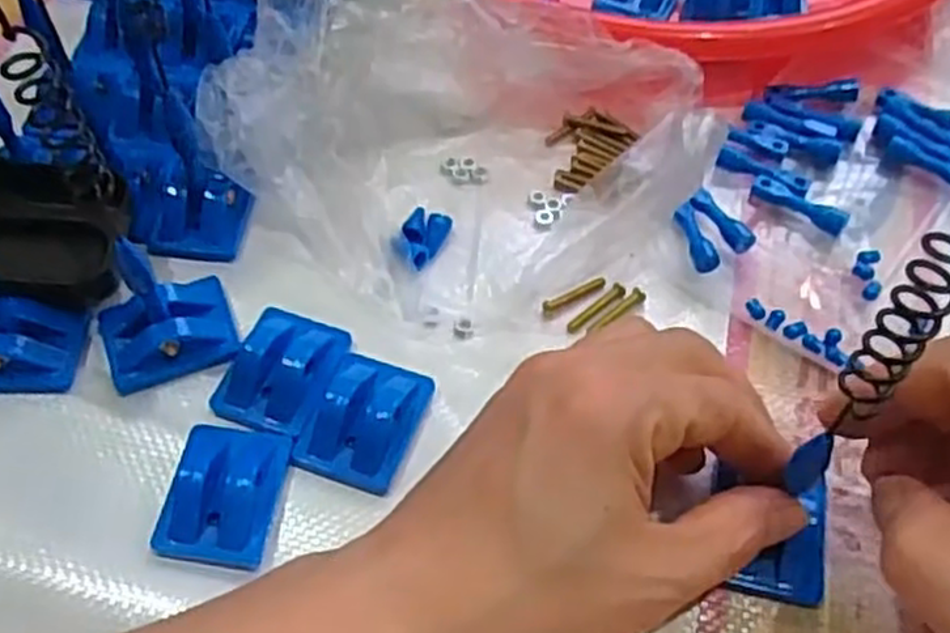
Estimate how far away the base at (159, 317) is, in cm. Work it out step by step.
Edge pixels: (126, 239), (126, 395)
True size ≈ 5.1 cm
Size in pixels = 395 - 239 = 156 px
Focal length ≈ 930 px
Distance from the camera = focal length · true size / size in pixels = 930 · 5.1 / 156 = 30.4 cm
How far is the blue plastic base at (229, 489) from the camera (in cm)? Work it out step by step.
Edge pixels: (239, 428), (205, 565)
True size ≈ 4.4 cm
Size in pixels = √((239 - 205)² + (565 - 428)²) = 141 px
Distance from the camera = focal length · true size / size in pixels = 930 · 4.4 / 141 = 29.0 cm
